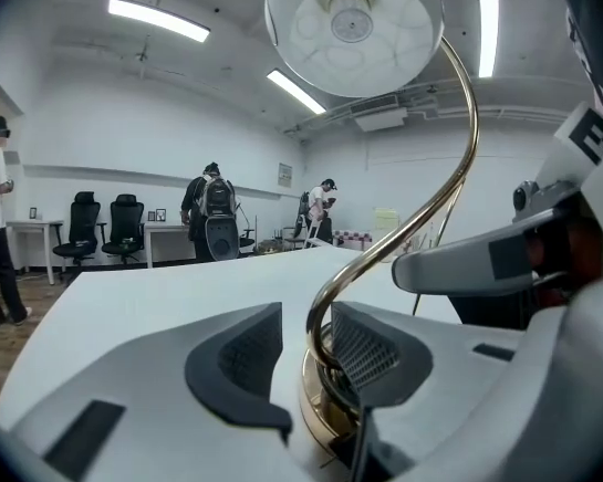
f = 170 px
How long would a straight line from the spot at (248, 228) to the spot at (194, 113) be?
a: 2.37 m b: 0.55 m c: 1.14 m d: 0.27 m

a: 2.37 m

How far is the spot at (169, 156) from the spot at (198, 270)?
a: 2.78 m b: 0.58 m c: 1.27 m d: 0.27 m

a: 2.78 m

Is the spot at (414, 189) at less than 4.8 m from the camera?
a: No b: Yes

b: Yes

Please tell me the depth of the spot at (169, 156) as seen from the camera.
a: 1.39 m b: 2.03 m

b: 2.03 m

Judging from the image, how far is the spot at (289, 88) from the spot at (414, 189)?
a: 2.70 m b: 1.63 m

a: 2.70 m

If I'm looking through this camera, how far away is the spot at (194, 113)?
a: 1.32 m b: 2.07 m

b: 2.07 m

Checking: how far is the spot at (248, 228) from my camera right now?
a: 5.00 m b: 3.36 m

b: 3.36 m

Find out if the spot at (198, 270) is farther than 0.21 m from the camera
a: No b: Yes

b: Yes

